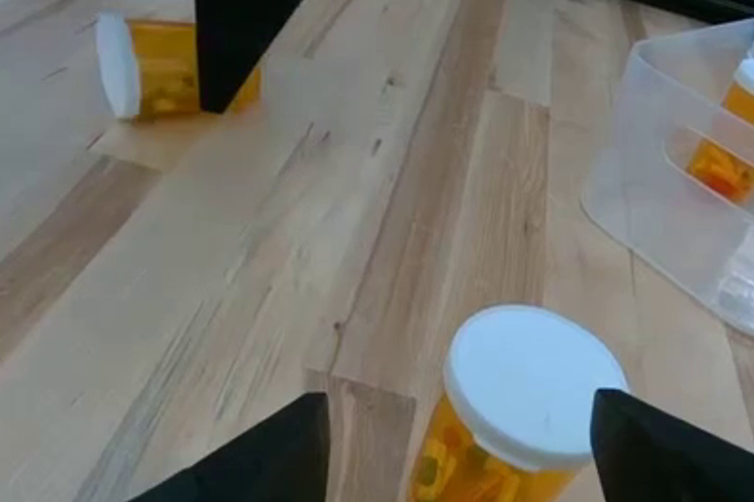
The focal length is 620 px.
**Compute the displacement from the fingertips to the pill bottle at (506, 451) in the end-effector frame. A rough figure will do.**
0 inches right / 1 inch down / 1 inch forward

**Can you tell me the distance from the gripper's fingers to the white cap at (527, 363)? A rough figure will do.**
About 2 inches

